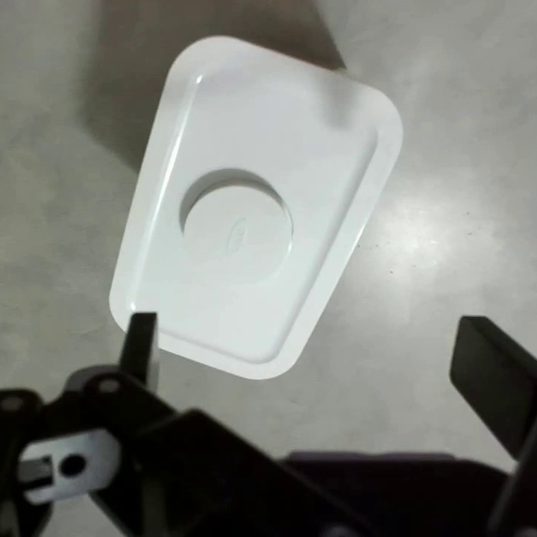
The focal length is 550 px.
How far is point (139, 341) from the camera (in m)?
0.136
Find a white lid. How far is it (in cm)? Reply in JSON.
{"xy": [271, 154], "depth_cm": 24.3}
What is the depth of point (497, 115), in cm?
37.1
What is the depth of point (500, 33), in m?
0.350
